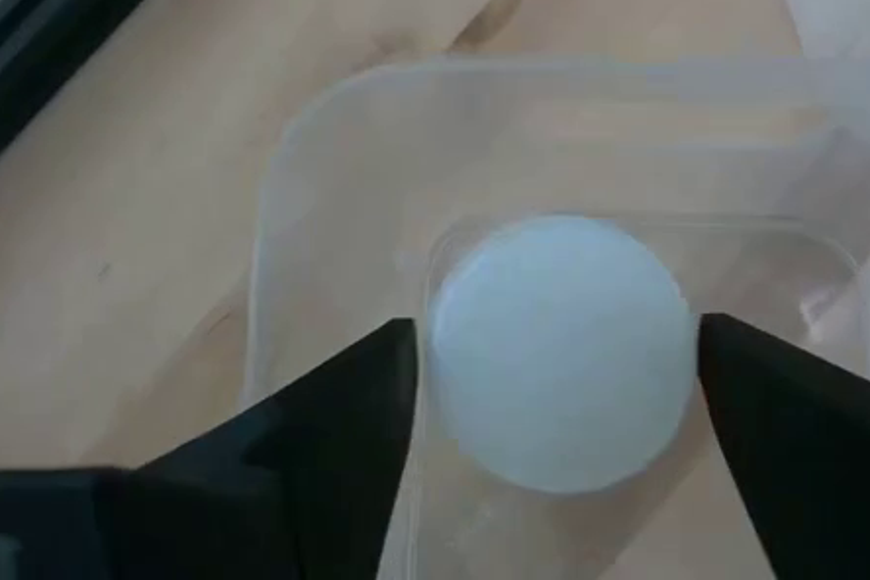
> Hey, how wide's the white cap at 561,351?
0.043 m
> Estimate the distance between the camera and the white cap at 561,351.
0.103 m
